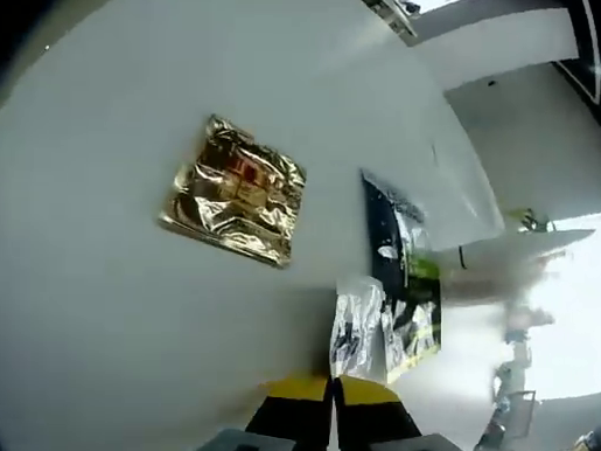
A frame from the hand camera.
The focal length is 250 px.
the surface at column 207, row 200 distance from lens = 4.0 inches.
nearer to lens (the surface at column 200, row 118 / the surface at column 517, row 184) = The surface at column 200, row 118.
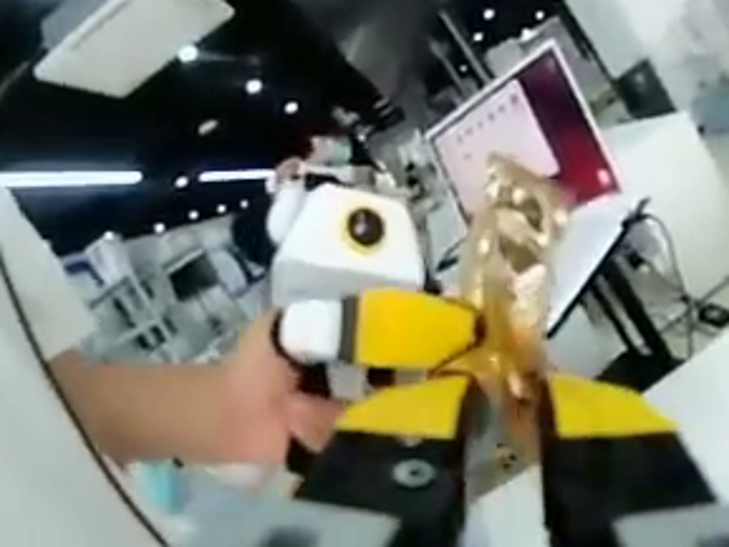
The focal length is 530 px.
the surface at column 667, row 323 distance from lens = 80.3 inches.
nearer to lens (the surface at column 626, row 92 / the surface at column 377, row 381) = The surface at column 377, row 381.
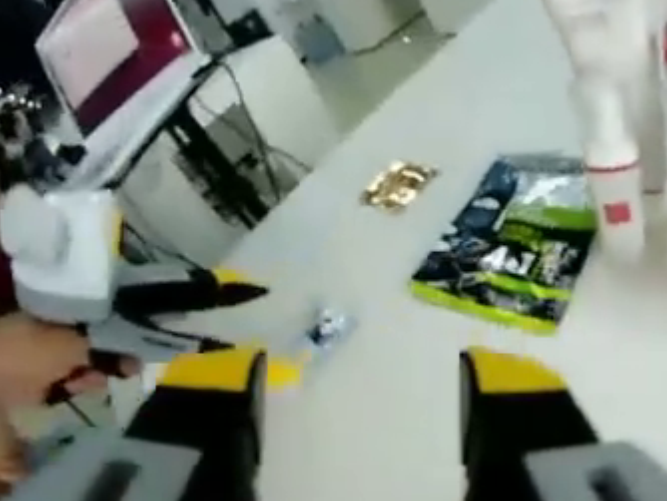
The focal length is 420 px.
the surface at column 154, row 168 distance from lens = 68.4 inches.
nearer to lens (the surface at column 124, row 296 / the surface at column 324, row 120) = The surface at column 124, row 296.
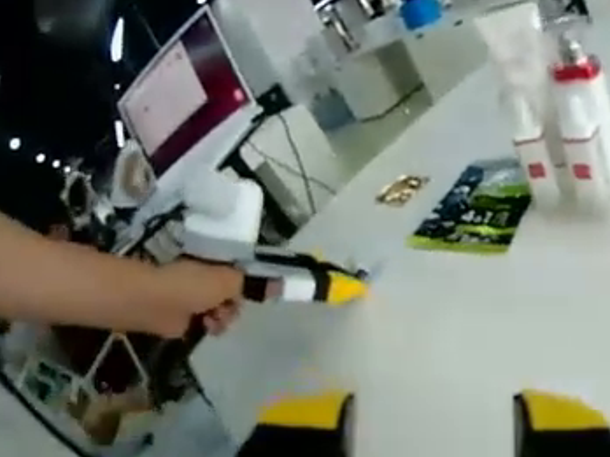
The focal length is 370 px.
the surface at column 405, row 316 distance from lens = 12.3 inches.
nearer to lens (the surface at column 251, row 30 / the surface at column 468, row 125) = The surface at column 468, row 125.
